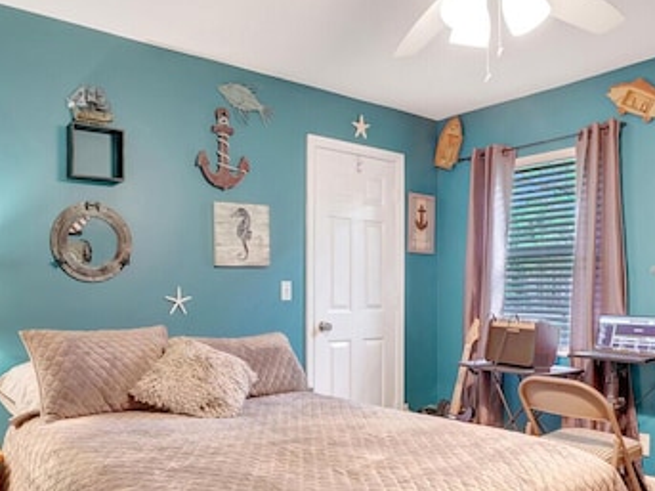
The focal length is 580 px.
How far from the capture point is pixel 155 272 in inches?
123

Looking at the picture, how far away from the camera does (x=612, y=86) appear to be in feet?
11.7

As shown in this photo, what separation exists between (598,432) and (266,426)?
6.31 ft

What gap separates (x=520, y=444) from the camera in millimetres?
1902

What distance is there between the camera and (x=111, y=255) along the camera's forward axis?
2.99 m

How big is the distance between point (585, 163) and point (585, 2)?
65.9 inches

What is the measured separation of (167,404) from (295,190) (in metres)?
1.77

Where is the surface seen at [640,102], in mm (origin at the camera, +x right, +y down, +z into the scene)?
(1817, -824, 3441)

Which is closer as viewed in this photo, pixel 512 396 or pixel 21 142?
pixel 21 142

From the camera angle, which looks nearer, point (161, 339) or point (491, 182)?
point (161, 339)

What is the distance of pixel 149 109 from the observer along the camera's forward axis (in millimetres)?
3180

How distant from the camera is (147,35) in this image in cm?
308

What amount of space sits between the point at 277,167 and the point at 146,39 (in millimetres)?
1039

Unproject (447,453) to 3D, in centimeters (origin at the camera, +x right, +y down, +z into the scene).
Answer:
(38, 66, 179)

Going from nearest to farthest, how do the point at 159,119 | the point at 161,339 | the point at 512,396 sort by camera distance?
the point at 161,339
the point at 159,119
the point at 512,396

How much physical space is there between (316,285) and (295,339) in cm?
38

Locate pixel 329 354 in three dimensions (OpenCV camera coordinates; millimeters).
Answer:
(12, 738, 3871)

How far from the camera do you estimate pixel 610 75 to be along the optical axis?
11.8 ft

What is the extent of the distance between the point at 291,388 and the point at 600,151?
7.65 feet

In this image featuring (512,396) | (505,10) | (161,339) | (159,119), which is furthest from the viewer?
(512,396)

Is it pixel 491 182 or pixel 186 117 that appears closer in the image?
pixel 186 117

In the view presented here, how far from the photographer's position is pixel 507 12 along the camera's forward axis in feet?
6.87

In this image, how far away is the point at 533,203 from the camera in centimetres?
398
